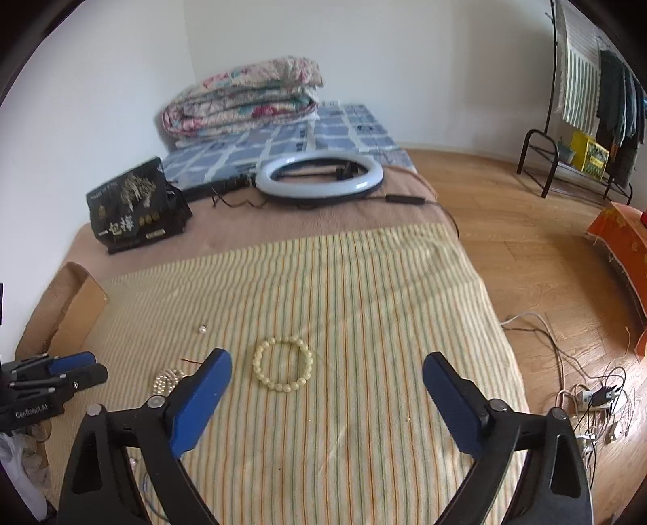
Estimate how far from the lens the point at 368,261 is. 30.7 cm
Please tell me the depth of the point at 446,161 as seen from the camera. 129.7 cm
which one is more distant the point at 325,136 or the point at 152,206 the point at 325,136
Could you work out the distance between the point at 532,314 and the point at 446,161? 111.7 cm
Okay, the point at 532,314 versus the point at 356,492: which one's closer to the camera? the point at 356,492
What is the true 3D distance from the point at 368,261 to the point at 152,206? 38.5 cm
